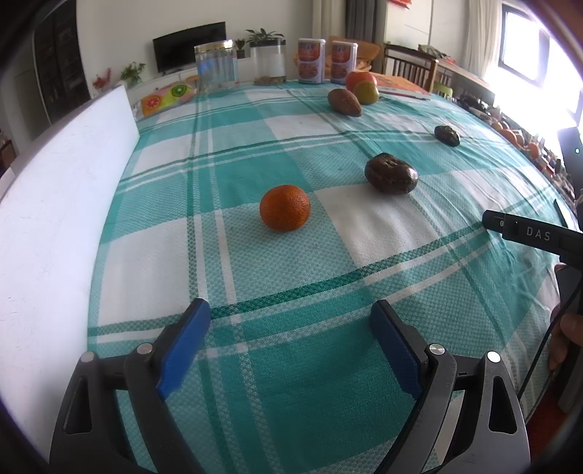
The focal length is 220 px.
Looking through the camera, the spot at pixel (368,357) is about 0.100 m away.
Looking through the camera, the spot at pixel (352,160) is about 0.211 m away.
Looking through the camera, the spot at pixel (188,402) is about 0.083 m away.
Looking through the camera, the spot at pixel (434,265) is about 0.132 m away.
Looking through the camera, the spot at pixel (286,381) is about 0.094 m away.
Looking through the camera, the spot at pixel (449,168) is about 0.218 m away.
